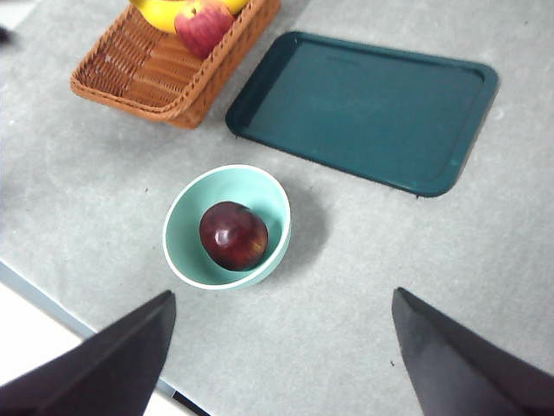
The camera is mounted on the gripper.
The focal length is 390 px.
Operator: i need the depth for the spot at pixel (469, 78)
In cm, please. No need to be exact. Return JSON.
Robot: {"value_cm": 40}
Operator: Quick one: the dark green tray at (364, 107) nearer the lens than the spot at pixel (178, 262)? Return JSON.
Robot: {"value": false}
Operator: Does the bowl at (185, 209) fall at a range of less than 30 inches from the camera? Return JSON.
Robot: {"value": true}
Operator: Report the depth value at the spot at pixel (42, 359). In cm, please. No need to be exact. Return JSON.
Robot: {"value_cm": 41}
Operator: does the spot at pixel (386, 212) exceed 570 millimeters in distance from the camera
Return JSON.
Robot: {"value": false}
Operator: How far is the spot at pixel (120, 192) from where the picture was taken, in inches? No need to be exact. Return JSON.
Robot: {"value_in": 19}
